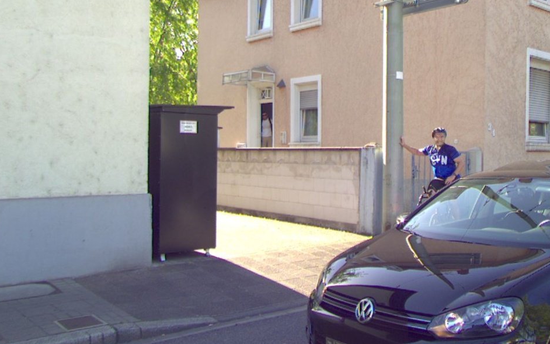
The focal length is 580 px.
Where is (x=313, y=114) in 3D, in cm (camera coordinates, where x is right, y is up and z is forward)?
(113, 163, 1691)

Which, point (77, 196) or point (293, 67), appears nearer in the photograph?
point (77, 196)

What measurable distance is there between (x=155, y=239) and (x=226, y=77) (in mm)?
12604

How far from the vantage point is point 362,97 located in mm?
14691

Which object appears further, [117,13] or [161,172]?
[161,172]

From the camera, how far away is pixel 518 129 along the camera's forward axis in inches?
502

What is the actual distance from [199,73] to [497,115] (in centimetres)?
1172

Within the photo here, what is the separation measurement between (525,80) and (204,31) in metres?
11.7

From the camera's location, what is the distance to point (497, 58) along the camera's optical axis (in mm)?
12132

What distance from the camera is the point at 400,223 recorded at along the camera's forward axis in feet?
14.8

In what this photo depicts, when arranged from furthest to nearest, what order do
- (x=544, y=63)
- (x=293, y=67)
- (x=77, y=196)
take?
(x=293, y=67) → (x=544, y=63) → (x=77, y=196)

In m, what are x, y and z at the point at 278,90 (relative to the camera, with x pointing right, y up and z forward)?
(0.10, 2.35, 17.39)

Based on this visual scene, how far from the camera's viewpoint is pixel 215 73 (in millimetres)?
20147

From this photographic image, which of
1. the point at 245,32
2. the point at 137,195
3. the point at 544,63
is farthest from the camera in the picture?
the point at 245,32

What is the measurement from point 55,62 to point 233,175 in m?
6.98

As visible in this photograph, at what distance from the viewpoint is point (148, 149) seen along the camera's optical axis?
7.64 meters

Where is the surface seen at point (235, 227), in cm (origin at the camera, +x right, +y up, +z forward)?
(-71, -96, 1048)

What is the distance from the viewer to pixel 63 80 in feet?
21.7

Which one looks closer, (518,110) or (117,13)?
(117,13)

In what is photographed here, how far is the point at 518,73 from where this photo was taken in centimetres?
1270

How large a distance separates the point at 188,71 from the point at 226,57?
36.9 feet

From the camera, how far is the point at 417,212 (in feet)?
15.2

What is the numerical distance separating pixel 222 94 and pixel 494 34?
10080mm
